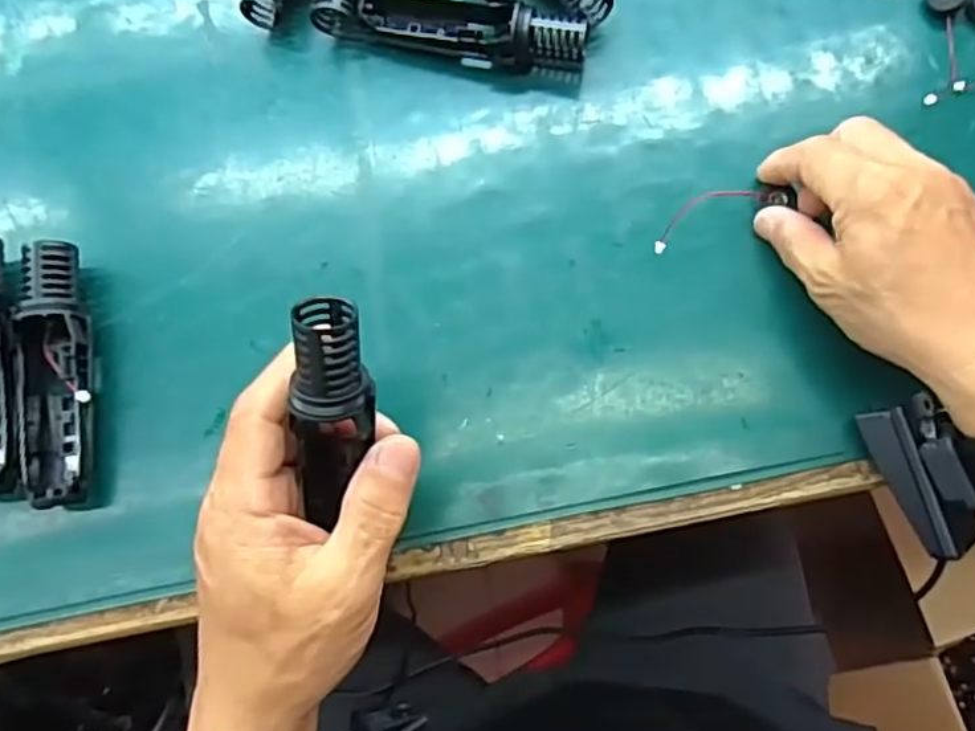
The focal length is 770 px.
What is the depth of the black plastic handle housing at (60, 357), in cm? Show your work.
Endpoints: (48, 240), (62, 505)
Physical span ~ 12.4 cm
Span in the image = sqrt((62 - 48)**2 + (505 - 240)**2) = 265 px
Distance from the camera = focal length * physical span / span in the image = 770 * 12.4 / 265 = 36.0 cm
